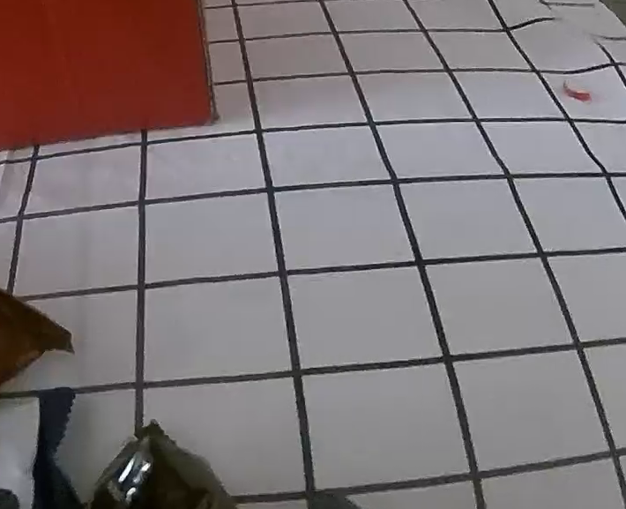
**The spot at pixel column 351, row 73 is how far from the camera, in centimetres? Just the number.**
30

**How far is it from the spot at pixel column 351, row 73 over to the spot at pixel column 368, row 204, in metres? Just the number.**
0.09

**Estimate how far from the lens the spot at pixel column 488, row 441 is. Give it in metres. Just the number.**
0.18

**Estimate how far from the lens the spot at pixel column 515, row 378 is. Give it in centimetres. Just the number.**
20

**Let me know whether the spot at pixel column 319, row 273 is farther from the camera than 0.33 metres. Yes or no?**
no

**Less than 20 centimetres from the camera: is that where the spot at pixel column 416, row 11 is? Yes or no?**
no

